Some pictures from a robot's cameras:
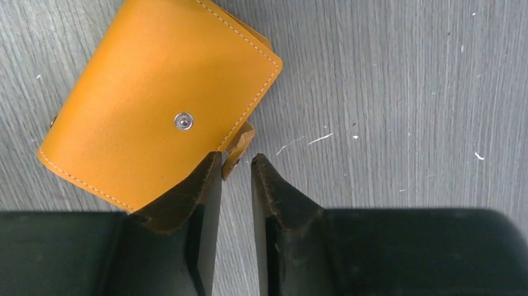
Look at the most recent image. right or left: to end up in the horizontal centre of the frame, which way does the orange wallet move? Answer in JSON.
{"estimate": "right"}
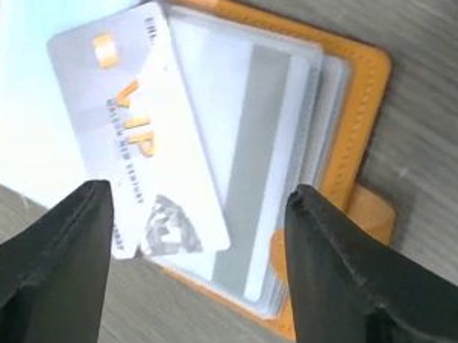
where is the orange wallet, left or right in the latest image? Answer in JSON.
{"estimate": "right"}
